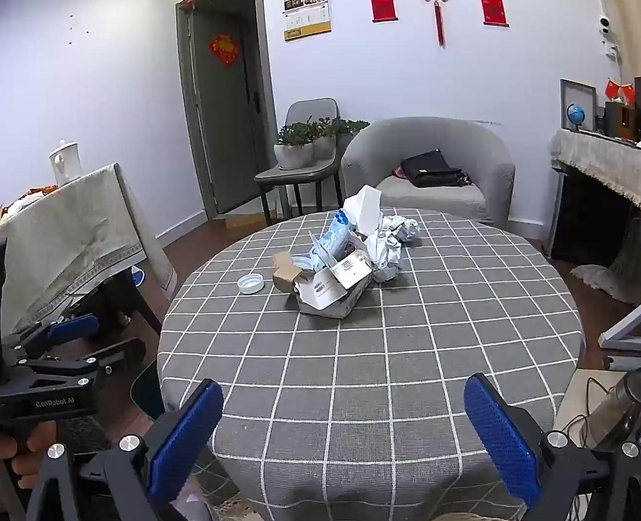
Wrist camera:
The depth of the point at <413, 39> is 1.31 meters.
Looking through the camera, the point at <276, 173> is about 1.61 meters away.
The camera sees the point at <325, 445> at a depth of 0.16 meters.
